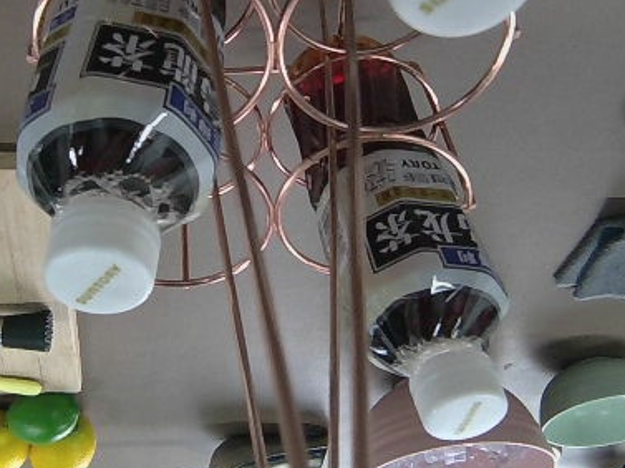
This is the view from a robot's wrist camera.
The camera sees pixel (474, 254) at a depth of 11 inches.
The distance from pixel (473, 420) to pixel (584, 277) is 17 inches.
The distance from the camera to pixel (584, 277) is 26 inches.
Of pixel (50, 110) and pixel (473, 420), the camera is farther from pixel (473, 420).
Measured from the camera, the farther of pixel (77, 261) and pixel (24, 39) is pixel (24, 39).
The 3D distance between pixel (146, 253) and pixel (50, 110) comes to 2 inches.
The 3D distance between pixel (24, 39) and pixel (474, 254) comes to 11 inches.
